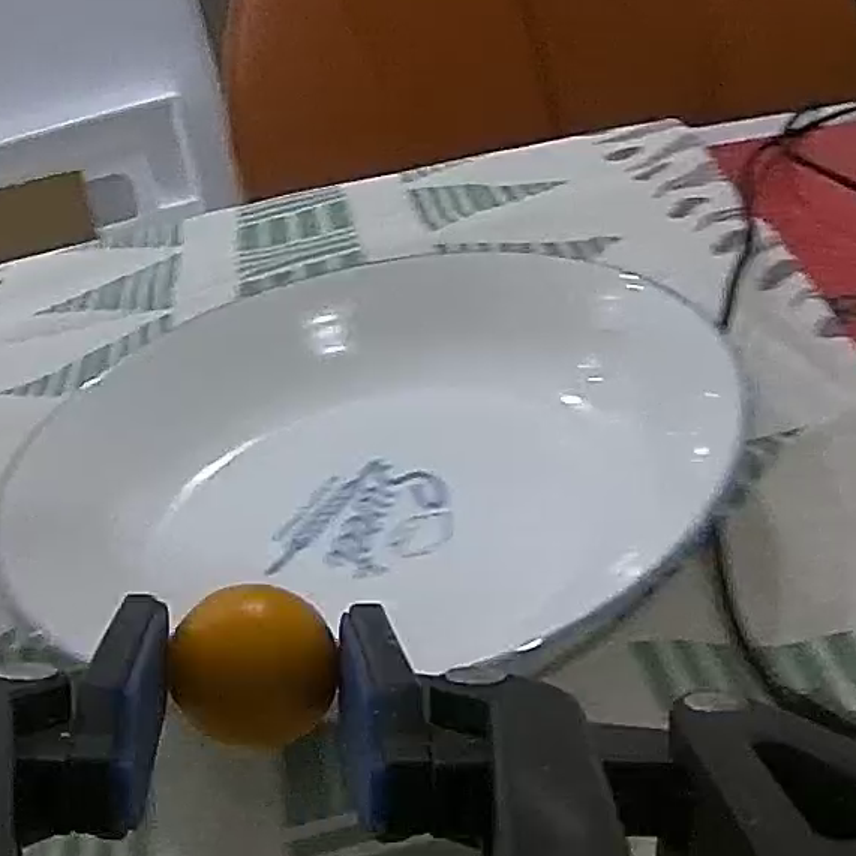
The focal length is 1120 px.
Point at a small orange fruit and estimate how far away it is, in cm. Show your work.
Pixel: (249, 649)
Opposite edges: (252, 585), (252, 747)
Size in the image = 747 - 585 = 162 px
Real size ~ 2.0 cm
Distance = focal length * real size / size in the image = 1120 * 2.0 / 162 = 13.8 cm
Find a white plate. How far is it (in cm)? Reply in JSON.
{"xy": [492, 445], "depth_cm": 32.7}
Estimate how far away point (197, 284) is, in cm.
50.9
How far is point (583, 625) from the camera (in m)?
0.211
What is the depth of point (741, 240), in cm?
39.3
